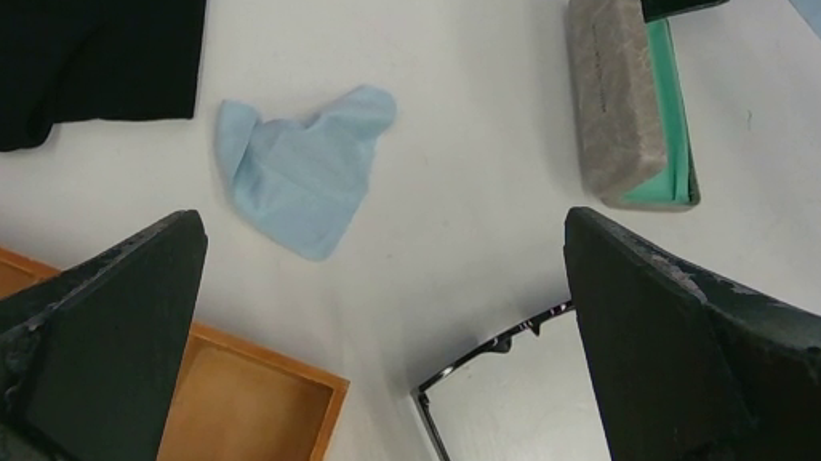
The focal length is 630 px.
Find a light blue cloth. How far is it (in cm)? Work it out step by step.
Location: (296, 178)
Opposite edges: (218, 126), (366, 182)
Size in the image = sqrt((366 - 218)^2 + (182 - 126)^2) = 158 px
Physical size: about 10.3 cm
Depth = focal length * physical size / size in the image = 630 * 10.3 / 158 = 41.1 cm
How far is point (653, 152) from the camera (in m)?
0.358
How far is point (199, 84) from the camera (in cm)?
42.8
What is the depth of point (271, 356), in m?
0.324
